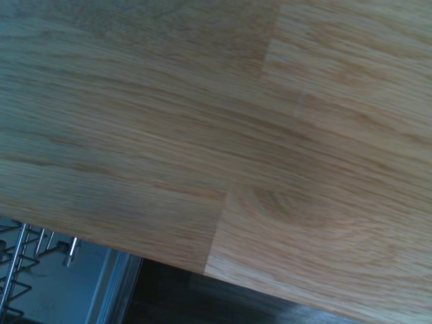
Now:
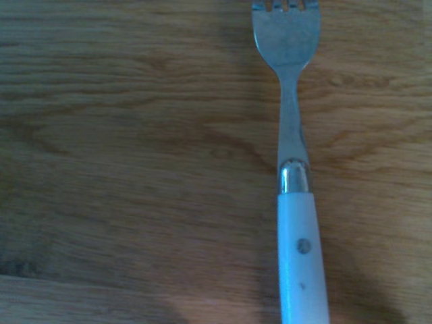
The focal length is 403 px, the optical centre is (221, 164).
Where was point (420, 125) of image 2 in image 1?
out of view
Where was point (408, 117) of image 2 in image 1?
out of view
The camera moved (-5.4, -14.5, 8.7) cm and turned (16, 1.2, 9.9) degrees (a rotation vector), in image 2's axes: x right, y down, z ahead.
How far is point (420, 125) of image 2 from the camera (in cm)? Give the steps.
Match in image 1: out of view, so can't triangulate
Depth ≈ 16.1 cm
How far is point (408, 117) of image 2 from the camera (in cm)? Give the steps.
Match in image 1: out of view, so can't triangulate
Depth ≈ 16.2 cm
